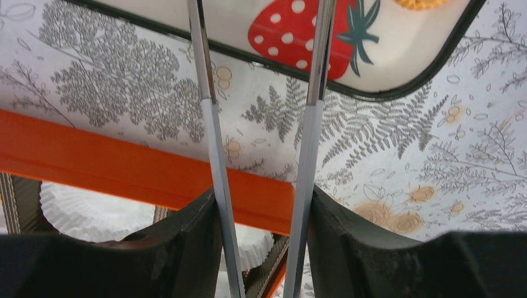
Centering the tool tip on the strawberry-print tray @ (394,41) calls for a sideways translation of 3.4 inches right.
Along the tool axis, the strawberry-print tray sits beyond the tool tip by 3.6 inches.
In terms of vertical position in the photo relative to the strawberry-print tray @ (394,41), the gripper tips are further down.
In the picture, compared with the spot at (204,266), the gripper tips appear higher.
